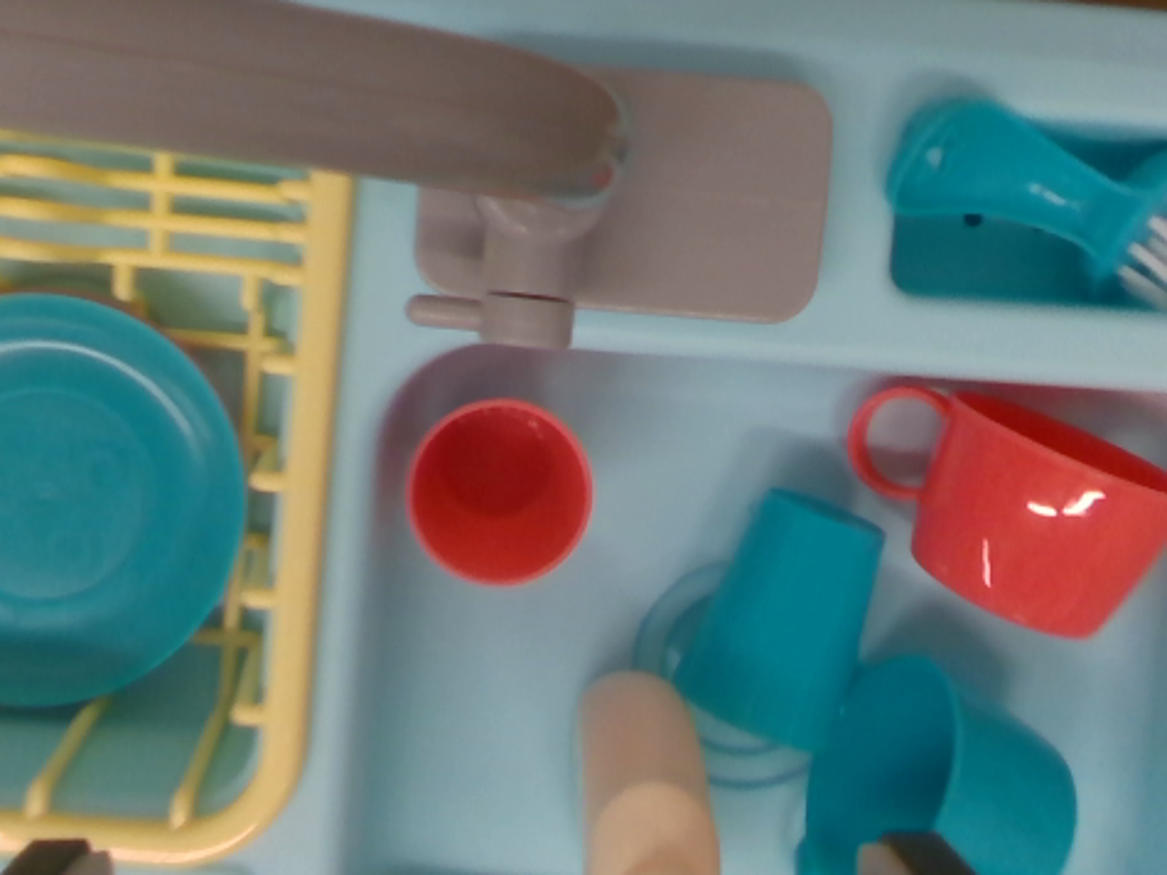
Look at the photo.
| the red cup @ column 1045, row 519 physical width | 4.8 cm. |
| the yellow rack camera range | 35.3 cm. |
